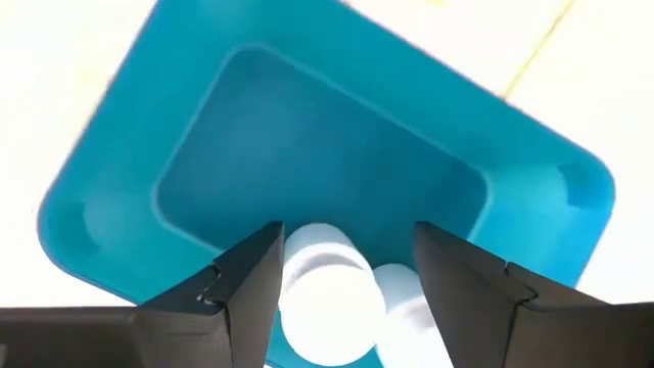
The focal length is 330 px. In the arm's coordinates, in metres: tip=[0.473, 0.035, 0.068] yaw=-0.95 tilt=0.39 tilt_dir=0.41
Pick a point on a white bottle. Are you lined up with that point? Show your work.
White bottle: at (332, 308)
Going straight down, the gripper lands at: (333, 220)
Offset right in the image ≈ -0.008 m
Offset up in the image ≈ -0.024 m
Image right, in the arm's axes = (cos(yaw), sin(yaw)) = (cos(-0.95), sin(-0.95)) = (0.582, -0.813)
Image up, in the arm's axes = (-sin(yaw), cos(yaw)) = (0.813, 0.582)
Move = offset right × image right + offset up × image up = -0.008 × (0.582, -0.813) + (-0.024) × (0.813, 0.582) = (-0.024, -0.007) m
Target = tip + move = (0.473, 0.035) + (-0.024, -0.007) = (0.449, 0.028) m
Distance to move = √((-0.024)² + (-0.007)²) = 0.025 m
Lined up (within 0.02 m)? 0.025 ≥ 0.02, so no
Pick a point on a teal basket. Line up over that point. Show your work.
Teal basket: at (278, 117)
Going straight down, the gripper lands at: (333, 220)
Offset right in the image ≈ -0.031 m
Offset up in the image ≈ 0.055 m
Image right, in the arm's axes = (cos(yaw), sin(yaw)) = (cos(-0.95), sin(-0.95)) = (0.582, -0.813)
Image up, in the arm's axes = (-sin(yaw), cos(yaw)) = (0.813, 0.582)
Move = offset right × image right + offset up × image up = -0.031 × (0.582, -0.813) + 0.055 × (0.813, 0.582) = (0.027, 0.057) m
Target = tip + move = (0.473, 0.035) + (0.027, 0.057) = (0.500, 0.092) m
Distance to move = √(0.027² + 0.057²) = 0.063 m
Lined up already (within 0.02 m)? 0.063 ≥ 0.02, so no
